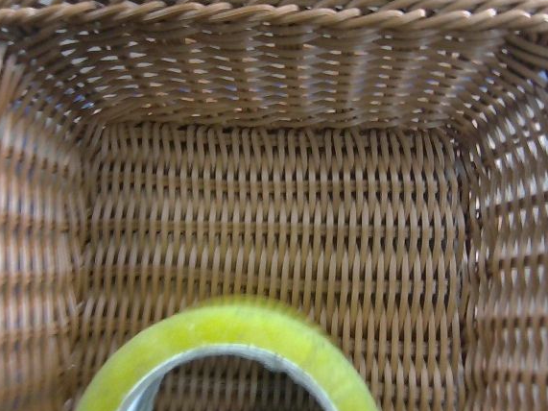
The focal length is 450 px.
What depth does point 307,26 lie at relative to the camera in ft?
0.529

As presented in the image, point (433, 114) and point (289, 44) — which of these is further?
point (433, 114)

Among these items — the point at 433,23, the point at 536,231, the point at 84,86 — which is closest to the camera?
the point at 433,23

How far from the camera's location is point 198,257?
0.210m

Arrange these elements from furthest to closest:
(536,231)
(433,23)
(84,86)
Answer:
(84,86) > (536,231) > (433,23)

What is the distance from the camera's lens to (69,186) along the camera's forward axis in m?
0.211

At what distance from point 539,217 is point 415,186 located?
5.5cm

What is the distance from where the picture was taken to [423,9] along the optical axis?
0.155 metres

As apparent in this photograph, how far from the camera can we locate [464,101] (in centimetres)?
19.6

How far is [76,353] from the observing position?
0.205 metres

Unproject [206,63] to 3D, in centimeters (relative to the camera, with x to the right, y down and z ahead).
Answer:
(-2.8, -5.8, 18.3)

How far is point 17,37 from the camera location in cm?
17.1

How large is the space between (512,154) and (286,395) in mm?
143

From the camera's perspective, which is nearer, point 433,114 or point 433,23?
point 433,23

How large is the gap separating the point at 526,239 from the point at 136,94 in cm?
17.9

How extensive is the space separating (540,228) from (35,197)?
0.690 ft

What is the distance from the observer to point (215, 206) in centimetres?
21.3

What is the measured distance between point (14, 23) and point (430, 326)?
0.211 metres

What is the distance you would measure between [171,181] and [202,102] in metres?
0.041

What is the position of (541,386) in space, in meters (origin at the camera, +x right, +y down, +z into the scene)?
(0.098, 0.066, 0.164)

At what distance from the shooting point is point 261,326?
15.9 cm

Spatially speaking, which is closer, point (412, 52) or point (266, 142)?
point (412, 52)

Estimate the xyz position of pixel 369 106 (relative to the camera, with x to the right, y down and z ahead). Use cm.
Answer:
(4.4, -4.5, 20.3)
